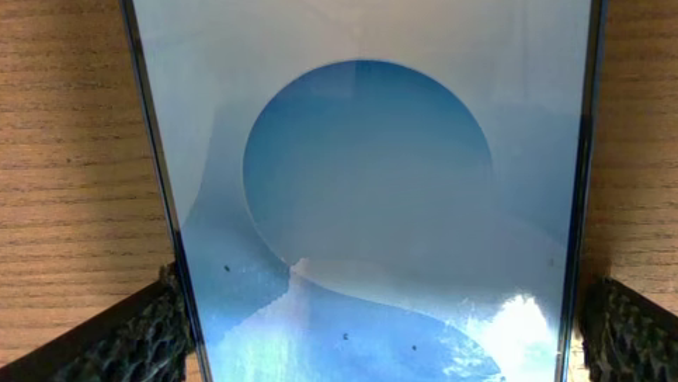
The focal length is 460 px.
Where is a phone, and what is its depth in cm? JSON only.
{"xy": [365, 23], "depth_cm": 7.3}
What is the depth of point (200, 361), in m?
0.098
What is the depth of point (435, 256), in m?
0.085
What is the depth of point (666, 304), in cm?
9.6
